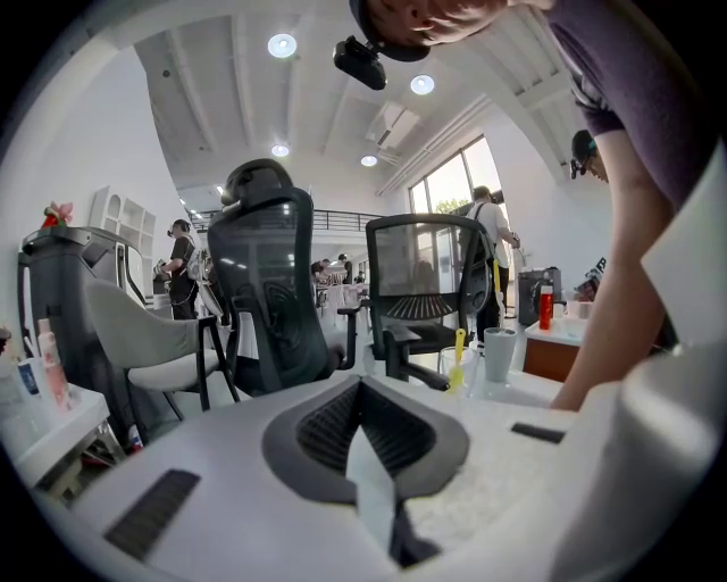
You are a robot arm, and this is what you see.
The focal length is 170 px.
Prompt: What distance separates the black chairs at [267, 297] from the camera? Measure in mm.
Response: 543 millimeters.

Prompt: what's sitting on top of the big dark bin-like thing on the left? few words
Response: a red flower-like decoration

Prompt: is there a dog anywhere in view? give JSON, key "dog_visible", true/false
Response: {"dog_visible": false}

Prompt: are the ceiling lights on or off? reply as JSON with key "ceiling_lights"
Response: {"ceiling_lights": "on"}

